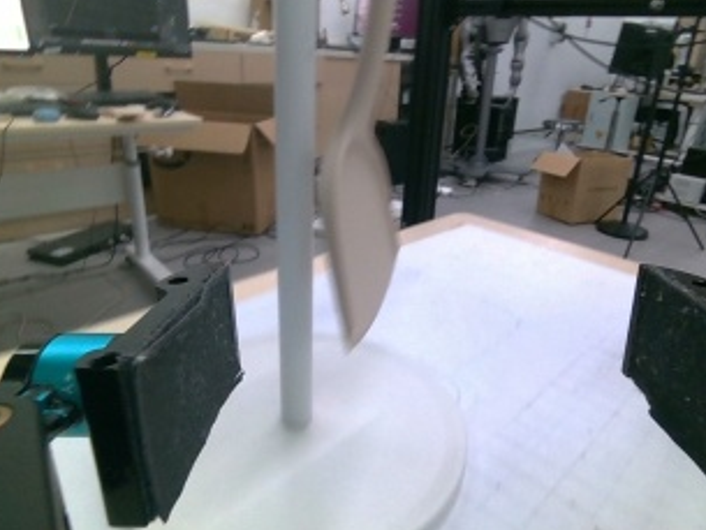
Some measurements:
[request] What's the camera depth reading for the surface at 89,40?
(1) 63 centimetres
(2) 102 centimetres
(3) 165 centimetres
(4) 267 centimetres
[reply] 3
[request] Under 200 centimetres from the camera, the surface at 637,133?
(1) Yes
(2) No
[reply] 2
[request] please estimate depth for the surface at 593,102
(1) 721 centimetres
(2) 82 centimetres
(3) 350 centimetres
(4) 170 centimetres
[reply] 3
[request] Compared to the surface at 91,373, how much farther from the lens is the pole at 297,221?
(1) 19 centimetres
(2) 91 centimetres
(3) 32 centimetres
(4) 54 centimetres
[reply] 1
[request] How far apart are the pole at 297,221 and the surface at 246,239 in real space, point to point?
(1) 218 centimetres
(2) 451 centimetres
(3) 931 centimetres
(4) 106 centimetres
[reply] 1
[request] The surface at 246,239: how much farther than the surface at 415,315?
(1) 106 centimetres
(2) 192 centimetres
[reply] 2
